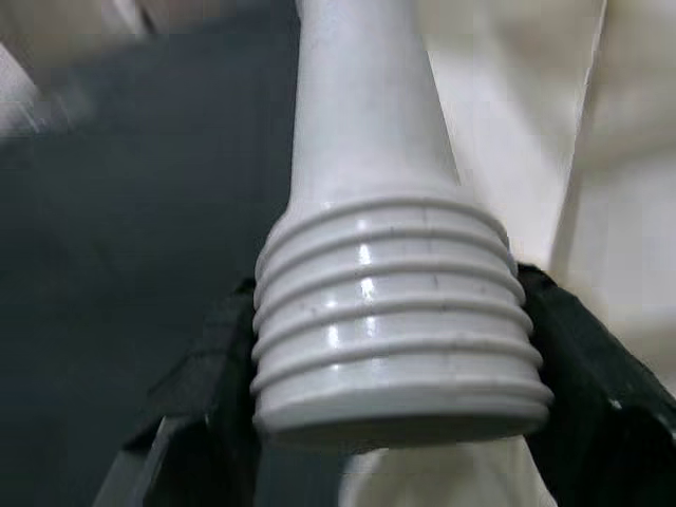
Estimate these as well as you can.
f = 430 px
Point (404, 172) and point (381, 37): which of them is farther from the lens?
point (381, 37)

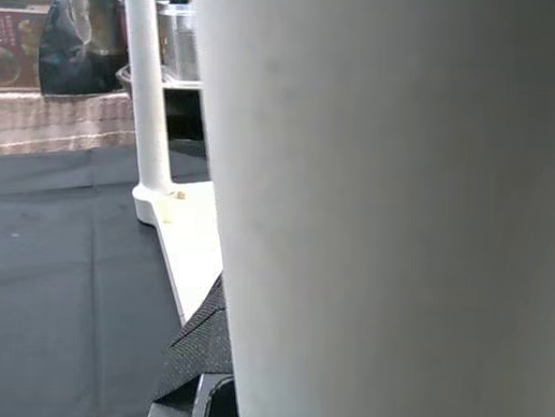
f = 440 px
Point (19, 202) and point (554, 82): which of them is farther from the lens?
point (19, 202)

